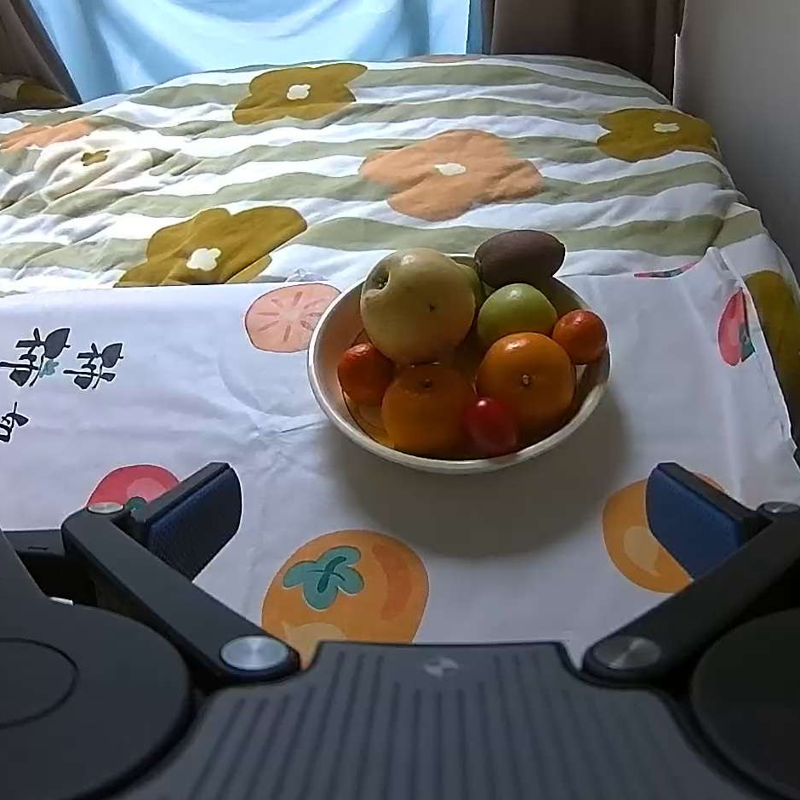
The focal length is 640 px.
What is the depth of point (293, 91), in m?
1.274
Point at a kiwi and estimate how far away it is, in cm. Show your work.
Location: (520, 256)
Opposite edges: (474, 263), (565, 252)
Size in the image = sqrt((565 - 474)^2 + (263 - 252)^2) = 92 px
Real size ≈ 6.8 cm
Distance = focal length * real size / size in the image = 640 * 6.8 / 92 = 47.3 cm
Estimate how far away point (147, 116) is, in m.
1.249
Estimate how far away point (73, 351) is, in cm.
48.0
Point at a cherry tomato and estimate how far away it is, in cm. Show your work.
Location: (492, 424)
Opposite edges: (485, 397), (499, 455)
Size in the image = sqrt((499 - 485)^2 + (455 - 397)^2) = 60 px
Real size ≈ 3.5 cm
Distance = focal length * real size / size in the image = 640 * 3.5 / 60 = 37.3 cm
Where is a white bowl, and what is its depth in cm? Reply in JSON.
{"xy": [337, 341], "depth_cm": 45.4}
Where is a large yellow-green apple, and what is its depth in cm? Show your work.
Location: (418, 305)
Opposite edges: (383, 354), (453, 259)
Size in the image = sqrt((453 - 383)^2 + (354 - 259)^2) = 118 px
Real size ≈ 7.3 cm
Distance = focal length * real size / size in the image = 640 * 7.3 / 118 = 39.6 cm
